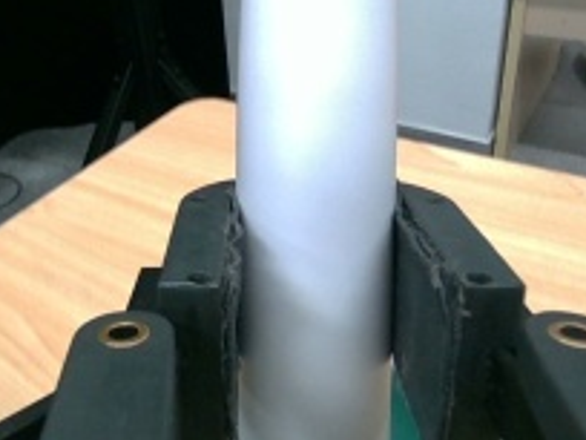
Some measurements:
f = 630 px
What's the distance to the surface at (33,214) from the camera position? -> 36.5 cm.
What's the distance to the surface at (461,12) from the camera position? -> 131.1 cm.
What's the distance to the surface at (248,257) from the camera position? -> 9.2 cm.
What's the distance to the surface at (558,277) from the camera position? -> 30.3 cm.
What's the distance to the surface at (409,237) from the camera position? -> 8.9 cm.
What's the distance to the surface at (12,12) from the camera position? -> 135.3 cm.
